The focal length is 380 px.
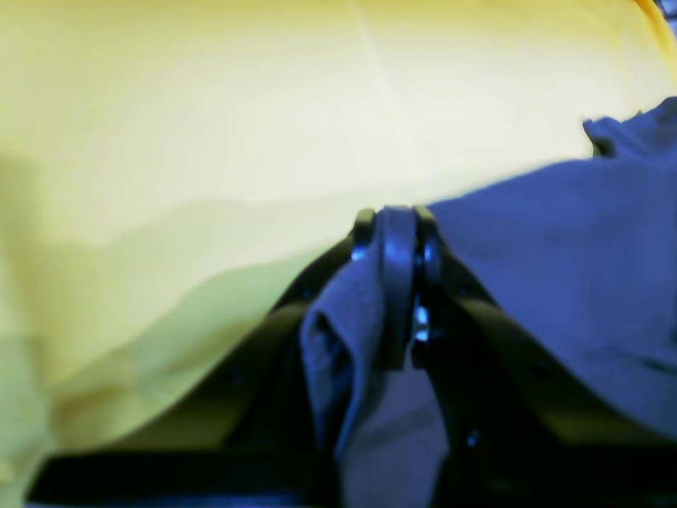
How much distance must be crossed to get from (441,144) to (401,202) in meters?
0.071

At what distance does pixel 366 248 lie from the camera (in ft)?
0.335

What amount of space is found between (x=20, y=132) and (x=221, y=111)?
3.32 inches

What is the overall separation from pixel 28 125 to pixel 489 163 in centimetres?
29.4

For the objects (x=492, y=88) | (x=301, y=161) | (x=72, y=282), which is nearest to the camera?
(x=72, y=282)

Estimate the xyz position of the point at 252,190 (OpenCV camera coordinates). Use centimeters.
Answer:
(-4.5, -3.4, 21.5)

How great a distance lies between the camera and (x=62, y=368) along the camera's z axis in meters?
0.162

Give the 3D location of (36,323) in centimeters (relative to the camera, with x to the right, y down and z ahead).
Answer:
(-11.5, 2.7, 16.1)

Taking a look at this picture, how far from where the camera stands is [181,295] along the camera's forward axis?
0.187 metres

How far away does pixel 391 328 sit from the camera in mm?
101

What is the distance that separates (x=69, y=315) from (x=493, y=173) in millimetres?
290

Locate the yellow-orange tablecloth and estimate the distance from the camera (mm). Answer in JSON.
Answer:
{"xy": [210, 140], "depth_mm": 211}

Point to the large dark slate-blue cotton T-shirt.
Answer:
[584, 282]

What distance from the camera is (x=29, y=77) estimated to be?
180mm

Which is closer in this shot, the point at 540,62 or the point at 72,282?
the point at 72,282

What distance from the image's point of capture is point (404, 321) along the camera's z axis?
0.099 m

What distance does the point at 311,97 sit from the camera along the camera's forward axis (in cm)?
24.6

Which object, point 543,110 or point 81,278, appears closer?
point 81,278

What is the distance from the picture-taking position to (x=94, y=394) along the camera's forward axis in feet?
0.539
